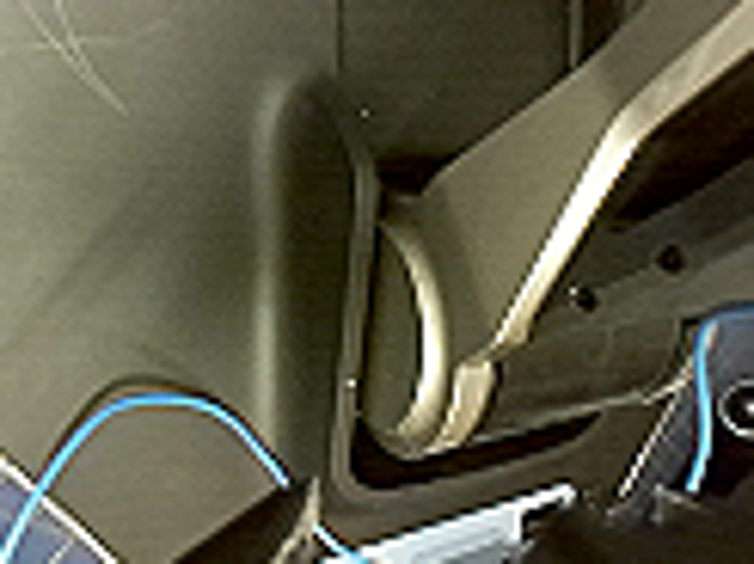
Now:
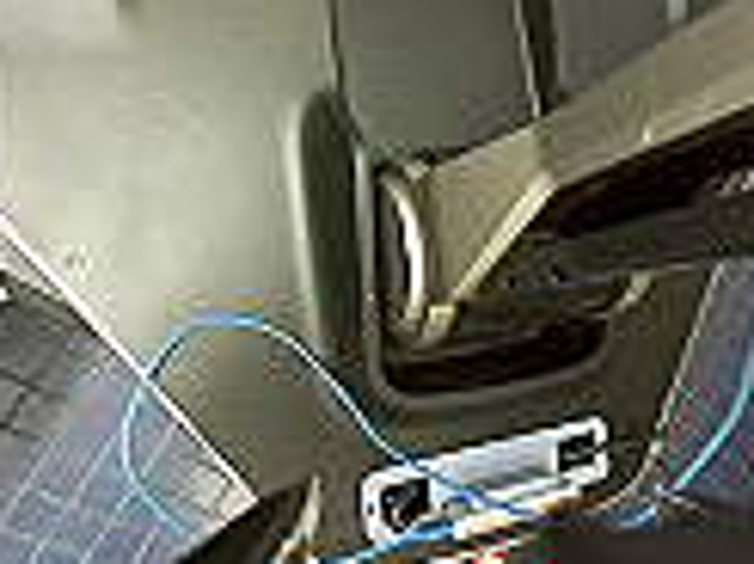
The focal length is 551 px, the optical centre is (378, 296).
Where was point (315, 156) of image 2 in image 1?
[297, 173]
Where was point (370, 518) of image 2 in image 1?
out of view
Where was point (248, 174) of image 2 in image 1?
[194, 187]
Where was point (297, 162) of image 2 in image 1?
[268, 175]
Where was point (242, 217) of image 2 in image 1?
[178, 250]
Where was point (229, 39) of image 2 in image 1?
out of view
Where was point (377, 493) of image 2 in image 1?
out of view
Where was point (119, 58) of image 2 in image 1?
out of view
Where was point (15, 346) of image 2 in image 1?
out of view
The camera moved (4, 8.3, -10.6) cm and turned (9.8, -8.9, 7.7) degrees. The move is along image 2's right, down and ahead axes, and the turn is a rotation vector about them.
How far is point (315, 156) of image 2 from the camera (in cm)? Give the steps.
In image 1: (297, 173)
Lens distortion: small
With the camera's turn undone = (297, 173) rotated by (-9.8, 8.9, -7.7) degrees = (375, 276)
Shift in y = 276 - 156 = 120 px
Pixels from centre = 276 - 296 = -20 px
Depth = (focal length · move down - pixels from centre · move ahead) / shift = (551 · 8.3 - (-20) · (-10.6)) / 120 = (4573.3 - 212) / 120 = 4361.3 / 120 = 36.3 cm
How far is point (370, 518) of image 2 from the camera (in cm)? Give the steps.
In image 1: out of view, so can't triangulate
Estimated depth ≈ 40.2 cm
